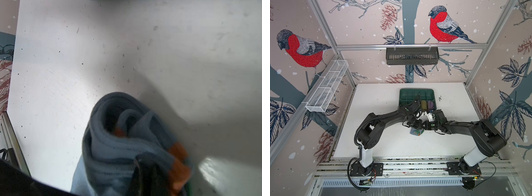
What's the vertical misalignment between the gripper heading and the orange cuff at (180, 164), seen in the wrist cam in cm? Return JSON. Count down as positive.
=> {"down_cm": -1.0}
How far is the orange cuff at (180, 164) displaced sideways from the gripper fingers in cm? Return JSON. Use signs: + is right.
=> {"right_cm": 2.0}
